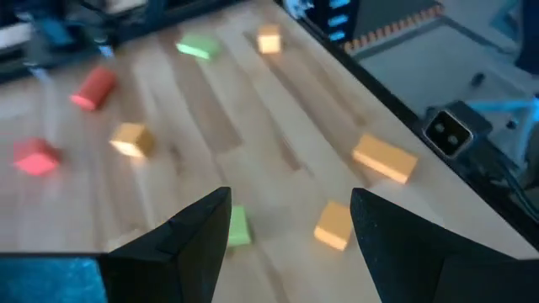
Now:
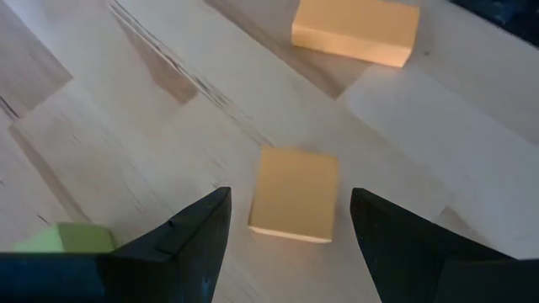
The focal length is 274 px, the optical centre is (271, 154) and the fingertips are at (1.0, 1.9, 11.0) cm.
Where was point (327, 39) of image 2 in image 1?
[369, 161]
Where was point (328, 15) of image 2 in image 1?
[373, 151]
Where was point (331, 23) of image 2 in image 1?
[373, 155]
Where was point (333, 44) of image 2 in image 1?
[372, 164]
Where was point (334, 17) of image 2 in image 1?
[375, 152]
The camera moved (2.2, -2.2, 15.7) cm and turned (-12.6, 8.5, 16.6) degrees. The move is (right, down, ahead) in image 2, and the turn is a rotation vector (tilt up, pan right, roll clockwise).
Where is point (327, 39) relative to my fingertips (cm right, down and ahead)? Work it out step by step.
Match in image 1: (369, 161)
Lens distortion: small
With the camera's turn undone = (369, 161) rotated by (12.6, -8.5, -16.6) degrees = (317, 79)
Shift in y = 79 - 39 = 40 px
Pixels from centre = 79 - 154 = -75 px
Depth = (focal length * move down - pixels from centre * move ahead) / shift = (274 * (-2.2) - (-75) * 15.7) / 40 = (-602.8 - (-1177.5)) / 40 = 574.7 / 40 = 14.4 cm
Right of the camera = (x - centre x) * depth / focal length = (327 - 271) * 14.4 / 274 = 2.9 cm
Down from the camera = (y - centre y) * depth / focal length = (39 - 154) * 14.4 / 274 = -6.0 cm
From the fingertips = (right, down, depth) - fingertips = (2.9, -6.0, 14.4) - (1.0, 1.9, 11.0) = (1.9, -7.9, 3.4) cm
Between the fingers? no
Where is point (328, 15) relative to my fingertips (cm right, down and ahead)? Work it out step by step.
Match in image 1: (373, 151)
Lens distortion: small
With the camera's turn undone = (373, 151) rotated by (12.6, -8.5, -16.6) degrees = (318, 68)
Shift in y = 68 - 15 = 53 px
Pixels from centre = 68 - 154 = -86 px
Depth = (focal length * move down - pixels from centre * move ahead) / shift = (274 * (-2.2) - (-86) * 15.7) / 53 = (-602.8 - (-1350.2)) / 53 = 747.4 / 53 = 14.1 cm
Right of the camera = (x - centre x) * depth / focal length = (328 - 271) * 14.1 / 274 = 2.9 cm
Down from the camera = (y - centre y) * depth / focal length = (15 - 154) * 14.1 / 274 = -7.2 cm
From the fingertips = (right, down, depth) - fingertips = (2.9, -7.2, 14.1) - (1.0, 1.9, 11.0) = (1.9, -9.1, 3.1) cm
Between the fingers? no
